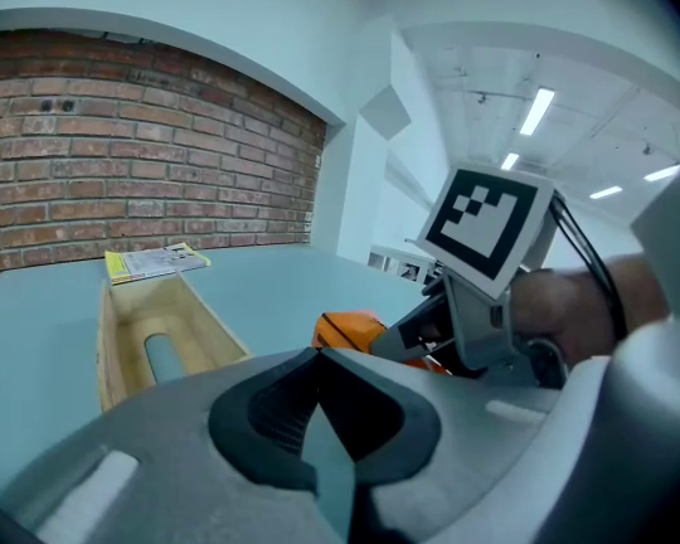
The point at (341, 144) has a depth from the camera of 855 mm.
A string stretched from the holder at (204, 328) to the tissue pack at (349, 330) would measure 168 mm.
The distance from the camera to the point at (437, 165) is 3005 mm.
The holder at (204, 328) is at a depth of 186 mm.
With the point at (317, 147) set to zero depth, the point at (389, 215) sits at 1185 mm.
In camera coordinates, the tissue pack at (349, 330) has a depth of 213 mm.
